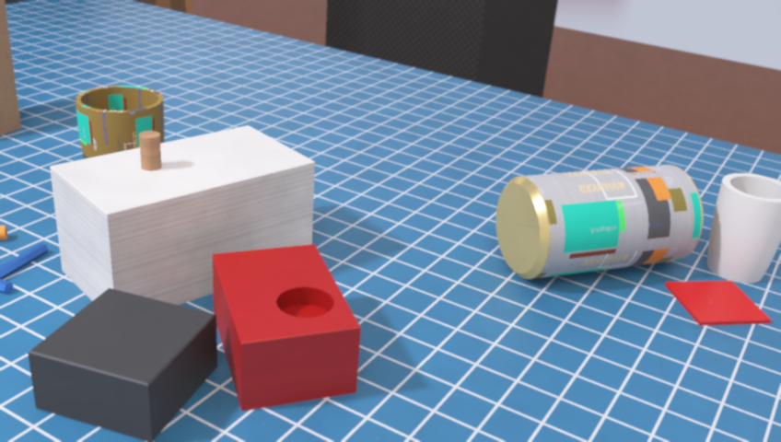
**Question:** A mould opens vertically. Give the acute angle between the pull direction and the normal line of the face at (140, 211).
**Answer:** 89 degrees

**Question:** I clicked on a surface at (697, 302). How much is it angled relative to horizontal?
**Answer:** 0 degrees

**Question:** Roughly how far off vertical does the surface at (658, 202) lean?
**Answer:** 43 degrees

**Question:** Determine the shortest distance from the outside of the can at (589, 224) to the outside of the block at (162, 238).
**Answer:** 123 millimeters

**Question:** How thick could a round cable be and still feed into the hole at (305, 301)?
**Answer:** 29 millimeters

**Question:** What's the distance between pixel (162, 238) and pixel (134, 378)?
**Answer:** 109 millimeters

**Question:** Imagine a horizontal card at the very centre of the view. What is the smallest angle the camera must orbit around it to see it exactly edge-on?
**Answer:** 26 degrees

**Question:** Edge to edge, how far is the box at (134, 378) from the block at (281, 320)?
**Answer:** 6 millimeters

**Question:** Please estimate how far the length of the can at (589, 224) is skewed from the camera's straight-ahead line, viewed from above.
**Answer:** 68 degrees

